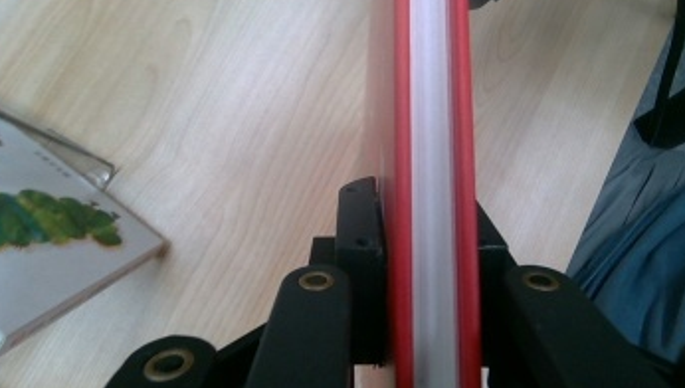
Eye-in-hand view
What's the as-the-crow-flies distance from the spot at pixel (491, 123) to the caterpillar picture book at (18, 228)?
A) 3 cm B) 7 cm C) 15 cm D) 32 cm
D)
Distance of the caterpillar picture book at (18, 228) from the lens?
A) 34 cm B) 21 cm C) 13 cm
B)
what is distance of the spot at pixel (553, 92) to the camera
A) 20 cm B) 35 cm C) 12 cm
B)
